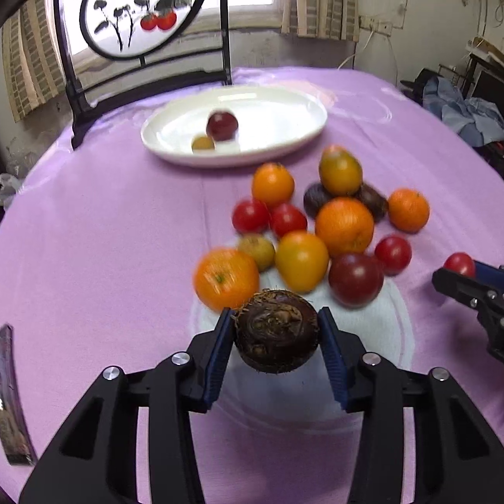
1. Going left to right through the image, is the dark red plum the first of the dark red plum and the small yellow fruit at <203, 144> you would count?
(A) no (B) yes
A
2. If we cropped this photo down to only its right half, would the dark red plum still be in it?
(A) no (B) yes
B
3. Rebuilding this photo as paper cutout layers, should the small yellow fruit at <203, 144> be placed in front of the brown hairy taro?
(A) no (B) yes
A
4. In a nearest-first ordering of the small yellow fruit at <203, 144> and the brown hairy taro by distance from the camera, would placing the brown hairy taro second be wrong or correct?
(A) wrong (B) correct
A
